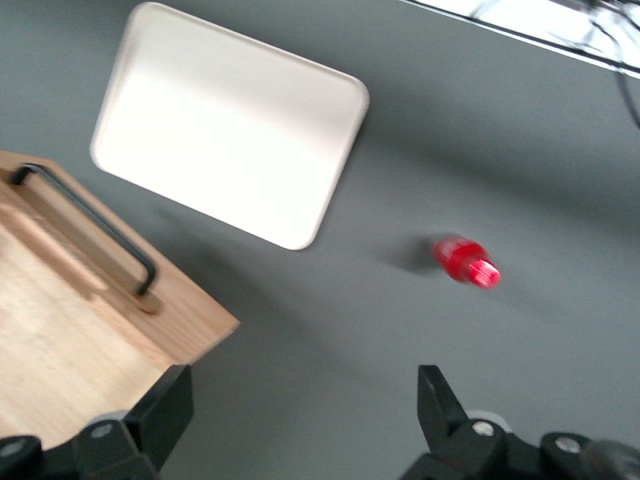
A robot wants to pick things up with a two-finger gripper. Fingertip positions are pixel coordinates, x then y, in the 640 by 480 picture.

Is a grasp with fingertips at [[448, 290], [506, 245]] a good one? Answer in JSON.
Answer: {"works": true}

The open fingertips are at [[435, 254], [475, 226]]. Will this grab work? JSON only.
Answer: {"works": false, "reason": "misses"}

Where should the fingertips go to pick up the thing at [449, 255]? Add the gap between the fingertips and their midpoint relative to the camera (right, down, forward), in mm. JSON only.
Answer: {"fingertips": [[444, 284], [504, 243]], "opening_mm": 80, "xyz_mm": [166, 27, 428]}

